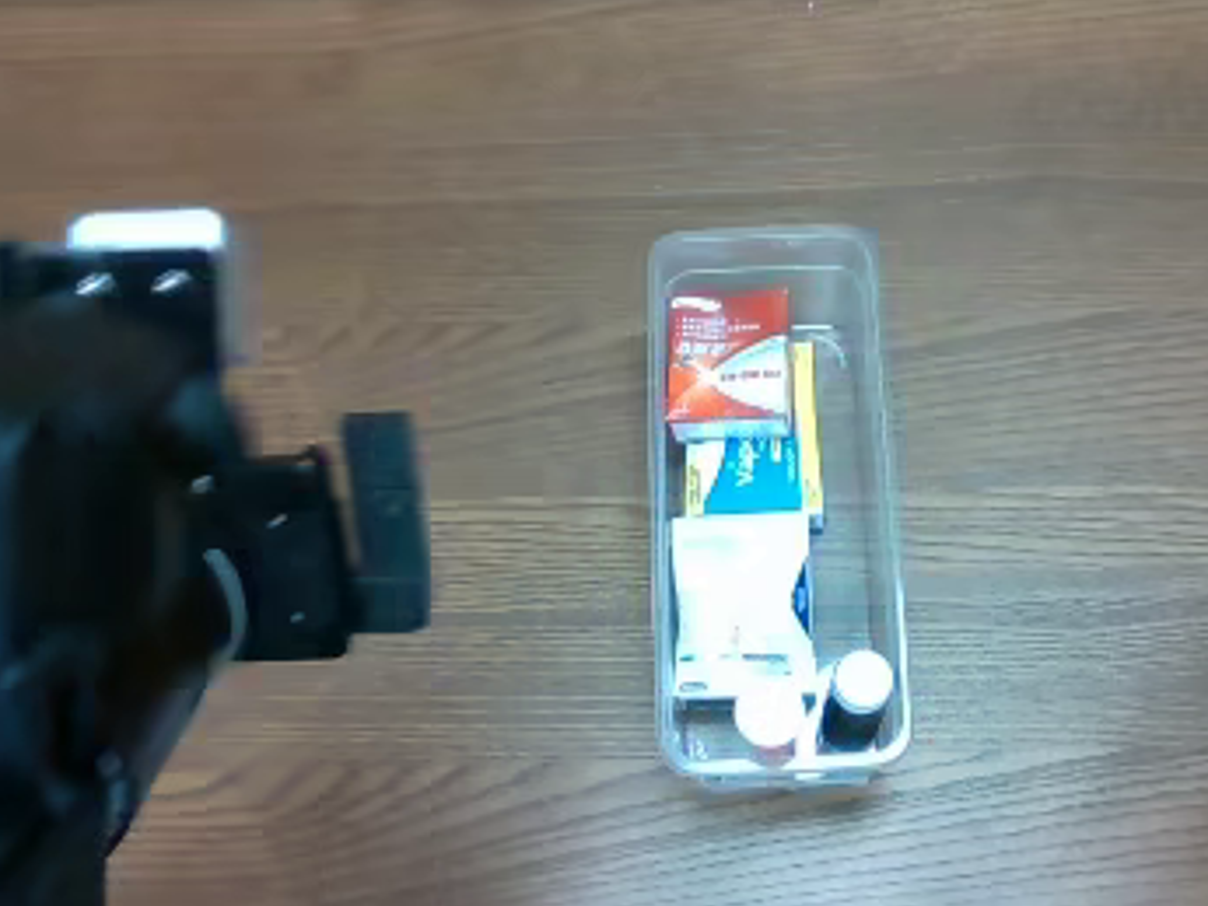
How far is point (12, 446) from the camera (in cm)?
31.3
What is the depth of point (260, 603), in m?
0.469
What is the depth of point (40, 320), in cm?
36.2
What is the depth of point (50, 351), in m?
0.348
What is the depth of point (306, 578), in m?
0.465
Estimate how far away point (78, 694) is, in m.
0.357
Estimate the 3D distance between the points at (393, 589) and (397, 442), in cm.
4.7
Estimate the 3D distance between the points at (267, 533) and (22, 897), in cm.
15.9
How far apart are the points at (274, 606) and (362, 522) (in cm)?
3.5
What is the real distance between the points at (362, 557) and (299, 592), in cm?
2.5
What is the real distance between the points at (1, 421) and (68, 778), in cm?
8.1
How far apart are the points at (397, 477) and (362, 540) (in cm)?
2.2
